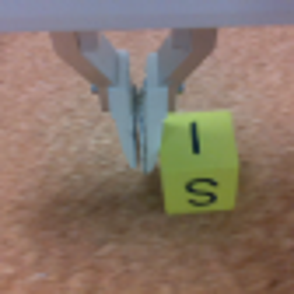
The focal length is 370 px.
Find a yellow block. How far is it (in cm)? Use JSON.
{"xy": [201, 159], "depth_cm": 16.0}
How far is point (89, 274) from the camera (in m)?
0.169
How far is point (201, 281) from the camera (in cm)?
16.2
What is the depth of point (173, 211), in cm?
18.3
